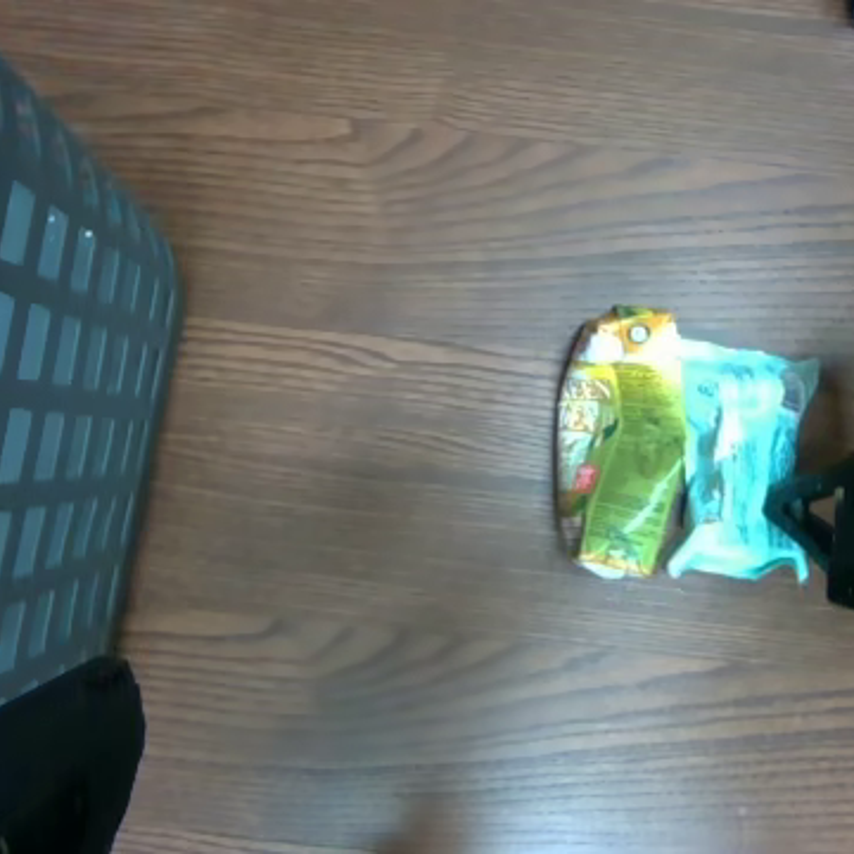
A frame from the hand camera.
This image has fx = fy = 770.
1. Determine how far the end effector tips are from the teal packet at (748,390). [m]
0.334
